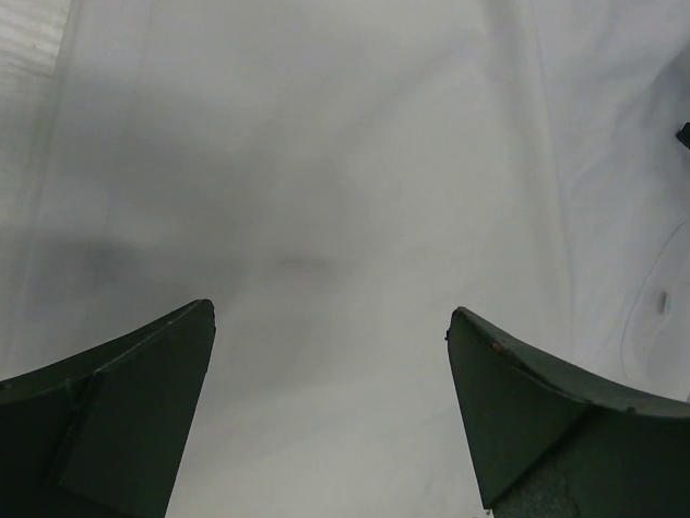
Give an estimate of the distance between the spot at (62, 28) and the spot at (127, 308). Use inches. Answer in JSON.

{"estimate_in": 3.7}

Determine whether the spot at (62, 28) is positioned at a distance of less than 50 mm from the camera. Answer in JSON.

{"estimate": false}

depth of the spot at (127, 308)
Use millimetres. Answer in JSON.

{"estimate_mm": 161}

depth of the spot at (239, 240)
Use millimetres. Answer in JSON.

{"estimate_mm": 178}

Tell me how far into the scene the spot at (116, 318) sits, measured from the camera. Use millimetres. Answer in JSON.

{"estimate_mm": 160}

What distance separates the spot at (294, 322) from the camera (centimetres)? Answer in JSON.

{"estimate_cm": 20.5}

